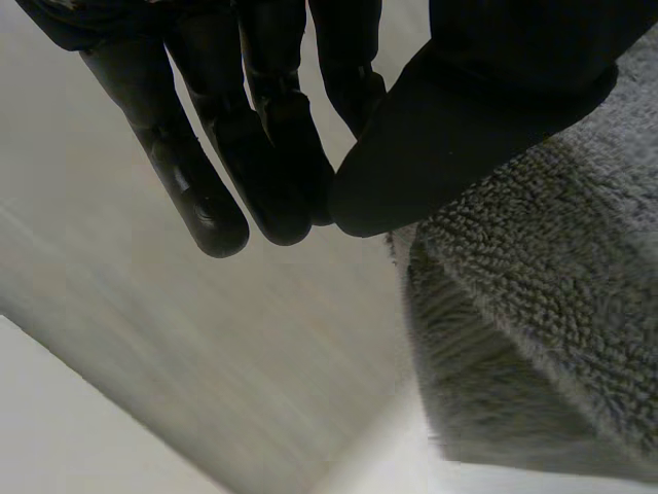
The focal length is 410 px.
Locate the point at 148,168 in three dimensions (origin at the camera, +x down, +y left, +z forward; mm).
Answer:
(-111, 245, 542)

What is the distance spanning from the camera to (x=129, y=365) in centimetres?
55.6

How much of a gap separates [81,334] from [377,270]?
1.372ft

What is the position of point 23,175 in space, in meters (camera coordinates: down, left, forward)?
(-0.098, 0.403, 0.525)

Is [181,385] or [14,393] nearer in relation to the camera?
[14,393]

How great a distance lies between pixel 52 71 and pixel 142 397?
452 mm

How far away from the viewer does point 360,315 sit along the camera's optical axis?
583 millimetres

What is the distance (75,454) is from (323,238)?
38.5 centimetres

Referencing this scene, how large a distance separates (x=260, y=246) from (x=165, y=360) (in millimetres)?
208

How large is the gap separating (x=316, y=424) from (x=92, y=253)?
0.394 m

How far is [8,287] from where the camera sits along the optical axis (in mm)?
532

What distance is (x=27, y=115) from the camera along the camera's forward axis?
20.50 inches

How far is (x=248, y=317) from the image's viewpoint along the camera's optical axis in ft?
1.862

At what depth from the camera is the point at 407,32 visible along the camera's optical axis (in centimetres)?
56.5

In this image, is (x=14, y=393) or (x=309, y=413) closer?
(x=14, y=393)

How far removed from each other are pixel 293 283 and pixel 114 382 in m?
0.282

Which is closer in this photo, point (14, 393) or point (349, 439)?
point (14, 393)

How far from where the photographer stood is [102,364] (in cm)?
55.2

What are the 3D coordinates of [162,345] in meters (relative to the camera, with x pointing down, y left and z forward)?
(0.132, 0.232, 0.559)

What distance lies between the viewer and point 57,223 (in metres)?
0.534

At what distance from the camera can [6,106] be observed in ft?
1.697
